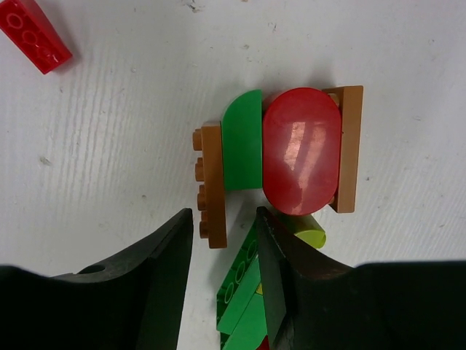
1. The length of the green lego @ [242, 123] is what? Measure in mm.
44 mm.
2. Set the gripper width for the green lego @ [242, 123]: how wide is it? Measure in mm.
18 mm.
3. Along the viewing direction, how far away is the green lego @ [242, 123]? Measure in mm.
134 mm.
